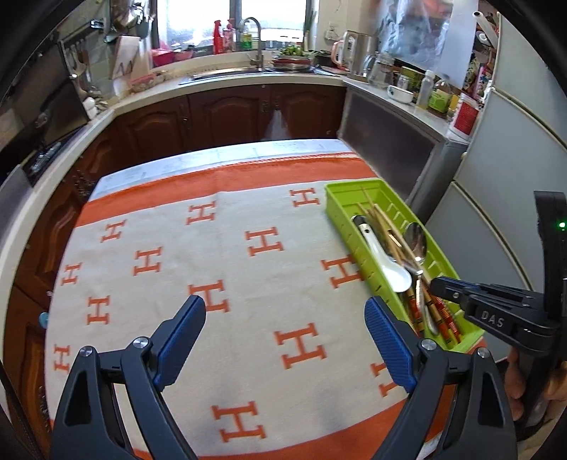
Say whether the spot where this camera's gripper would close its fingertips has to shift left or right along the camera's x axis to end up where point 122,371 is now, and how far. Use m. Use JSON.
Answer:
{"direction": "left", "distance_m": 0.056}

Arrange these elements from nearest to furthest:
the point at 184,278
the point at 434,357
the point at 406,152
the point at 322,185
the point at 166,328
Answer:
the point at 434,357 → the point at 166,328 → the point at 184,278 → the point at 322,185 → the point at 406,152

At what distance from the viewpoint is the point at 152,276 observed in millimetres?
256

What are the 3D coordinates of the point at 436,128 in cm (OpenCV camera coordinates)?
(47.2, -34.5, 48.0)

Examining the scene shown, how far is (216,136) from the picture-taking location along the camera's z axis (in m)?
0.899

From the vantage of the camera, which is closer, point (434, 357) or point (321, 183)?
point (434, 357)

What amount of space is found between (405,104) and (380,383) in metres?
0.909

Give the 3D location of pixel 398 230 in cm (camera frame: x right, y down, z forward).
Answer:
(19.0, -1.6, 32.0)

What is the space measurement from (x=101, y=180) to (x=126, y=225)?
26.1cm

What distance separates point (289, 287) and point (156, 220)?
0.803ft

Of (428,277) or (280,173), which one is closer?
(428,277)

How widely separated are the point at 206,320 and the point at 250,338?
0.181 ft

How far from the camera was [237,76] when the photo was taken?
724 mm

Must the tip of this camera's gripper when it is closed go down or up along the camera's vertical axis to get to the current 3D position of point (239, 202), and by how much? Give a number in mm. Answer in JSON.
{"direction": "up", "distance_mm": 98}

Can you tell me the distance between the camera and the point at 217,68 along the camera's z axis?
1.008 m

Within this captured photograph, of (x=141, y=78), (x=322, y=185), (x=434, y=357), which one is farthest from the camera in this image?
(x=141, y=78)

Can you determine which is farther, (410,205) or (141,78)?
(141,78)

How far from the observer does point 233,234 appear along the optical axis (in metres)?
0.308

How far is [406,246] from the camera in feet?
0.871

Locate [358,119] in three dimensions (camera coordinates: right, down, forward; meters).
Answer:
(0.345, -0.548, 0.840)

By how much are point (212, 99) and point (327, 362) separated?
98.5 cm

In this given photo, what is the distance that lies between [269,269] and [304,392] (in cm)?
15.6

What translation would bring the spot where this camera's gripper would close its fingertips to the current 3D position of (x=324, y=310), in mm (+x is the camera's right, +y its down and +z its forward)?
(50, 48, 112)

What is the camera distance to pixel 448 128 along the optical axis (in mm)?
530

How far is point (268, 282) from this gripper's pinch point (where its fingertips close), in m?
0.135

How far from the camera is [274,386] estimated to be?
185 millimetres

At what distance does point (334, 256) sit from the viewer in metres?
0.293
